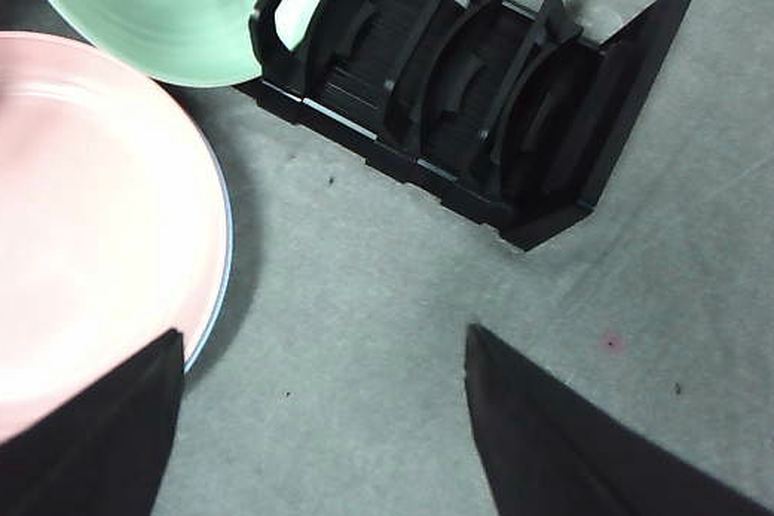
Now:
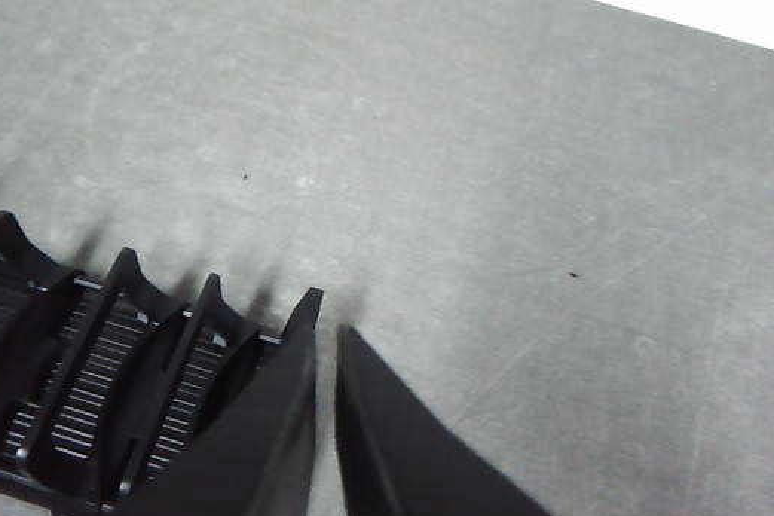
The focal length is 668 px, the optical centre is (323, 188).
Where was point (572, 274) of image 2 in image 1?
out of view
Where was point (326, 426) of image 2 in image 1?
[625, 141]
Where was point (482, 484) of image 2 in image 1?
on the gripper
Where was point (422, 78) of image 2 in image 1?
out of view
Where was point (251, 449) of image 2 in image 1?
on the gripper
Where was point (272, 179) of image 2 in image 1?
out of view
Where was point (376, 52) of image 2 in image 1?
out of view
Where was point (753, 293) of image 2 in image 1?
out of view
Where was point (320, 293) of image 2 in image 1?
out of view
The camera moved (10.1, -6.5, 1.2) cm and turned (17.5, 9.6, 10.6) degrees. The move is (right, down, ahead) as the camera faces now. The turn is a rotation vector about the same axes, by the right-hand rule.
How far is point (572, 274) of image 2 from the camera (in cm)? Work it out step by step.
In image 1: out of view, so can't triangulate
Depth ≈ 43.9 cm
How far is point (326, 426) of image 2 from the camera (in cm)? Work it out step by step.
In image 1: (625, 141)
Lens distortion: small
With the camera's turn undone = (625, 141) rotated by (-17.5, -9.6, -10.6) degrees = (507, 301)
Parallax in x = 507 − 326 = 181 px
Pixels from centre = 507 − 323 = 184 px
Depth = (focal length × move right − pixels from centre × move ahead) / parallax = (668 × 10.1 − 184 × 1.2) / 181 = (6746.8 − 220.8) / 181 = 6526 / 181 = 36.1 cm
